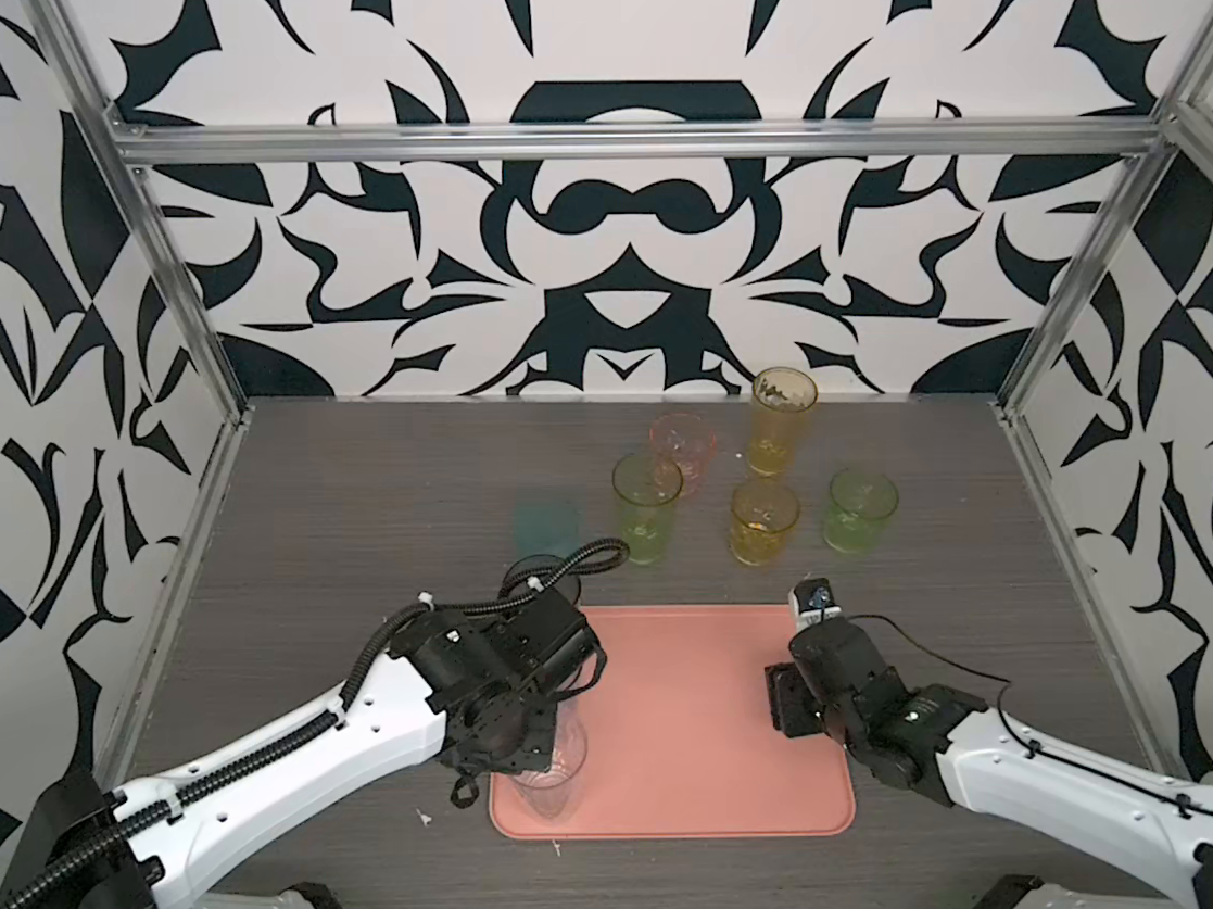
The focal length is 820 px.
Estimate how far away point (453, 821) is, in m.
0.852
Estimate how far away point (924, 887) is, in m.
0.824
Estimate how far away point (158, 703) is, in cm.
96.1
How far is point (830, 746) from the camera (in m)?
0.901
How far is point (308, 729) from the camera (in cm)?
47.5
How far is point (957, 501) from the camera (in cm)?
113.7
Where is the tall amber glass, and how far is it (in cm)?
(778, 434), 116.6 cm
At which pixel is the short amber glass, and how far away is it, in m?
(757, 535), 1.083 m
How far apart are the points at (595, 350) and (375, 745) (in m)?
0.829
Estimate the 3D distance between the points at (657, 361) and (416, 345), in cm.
35.9
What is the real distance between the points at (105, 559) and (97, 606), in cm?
5.5
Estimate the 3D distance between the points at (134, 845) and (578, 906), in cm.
50.1
